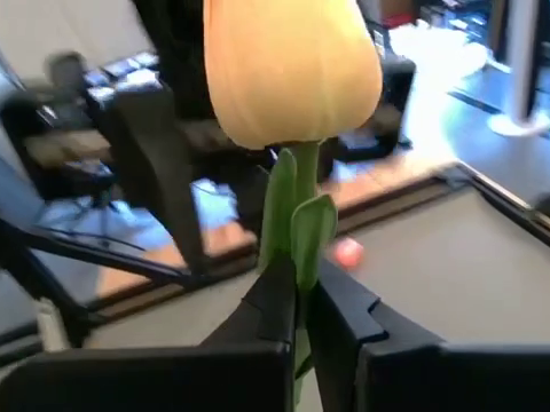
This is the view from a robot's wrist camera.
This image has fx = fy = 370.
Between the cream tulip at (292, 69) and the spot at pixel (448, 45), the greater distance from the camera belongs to the spot at pixel (448, 45).
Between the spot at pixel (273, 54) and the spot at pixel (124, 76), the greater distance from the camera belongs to the spot at pixel (124, 76).
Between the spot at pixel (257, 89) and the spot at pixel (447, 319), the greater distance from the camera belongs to the spot at pixel (447, 319).
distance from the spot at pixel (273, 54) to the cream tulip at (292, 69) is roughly 5 mm
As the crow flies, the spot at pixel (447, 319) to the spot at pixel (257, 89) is 486 mm.
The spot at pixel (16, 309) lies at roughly 2139 mm from the camera.
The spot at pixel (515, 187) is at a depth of 1890 mm.
